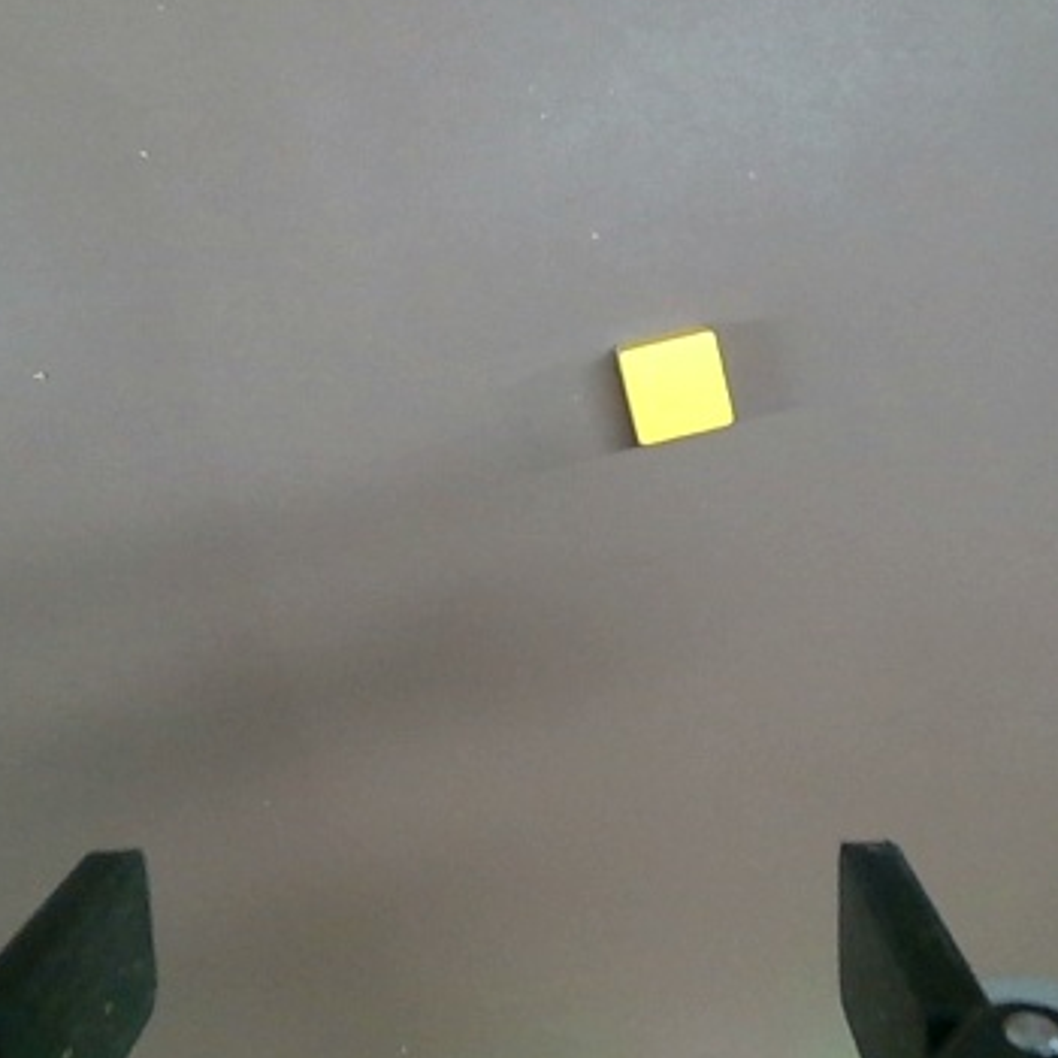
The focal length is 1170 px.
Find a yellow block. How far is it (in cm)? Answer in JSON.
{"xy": [675, 376], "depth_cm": 60.7}
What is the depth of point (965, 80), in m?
0.621
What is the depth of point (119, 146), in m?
0.627
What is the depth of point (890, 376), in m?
0.647
